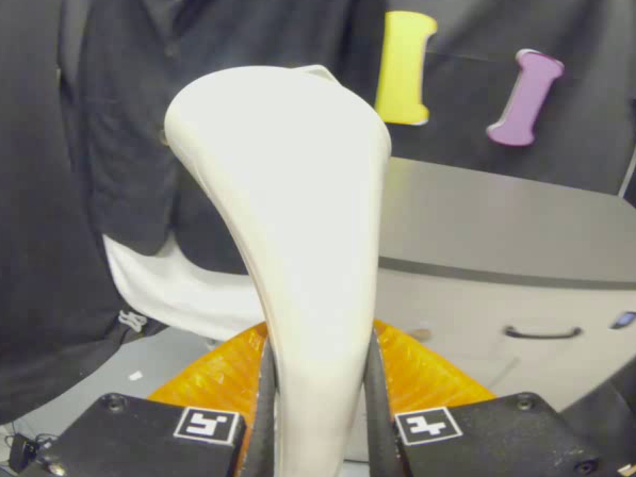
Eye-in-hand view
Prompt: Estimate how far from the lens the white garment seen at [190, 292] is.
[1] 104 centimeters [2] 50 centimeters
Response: 2

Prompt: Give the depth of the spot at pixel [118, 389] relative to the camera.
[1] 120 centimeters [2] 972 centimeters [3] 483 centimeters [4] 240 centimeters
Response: 1

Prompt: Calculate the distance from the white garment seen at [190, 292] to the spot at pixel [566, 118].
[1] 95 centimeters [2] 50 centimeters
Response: 1

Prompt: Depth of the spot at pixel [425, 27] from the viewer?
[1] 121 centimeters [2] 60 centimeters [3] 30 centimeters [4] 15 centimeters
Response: 2

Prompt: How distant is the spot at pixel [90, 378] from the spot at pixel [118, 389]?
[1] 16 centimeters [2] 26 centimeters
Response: 1

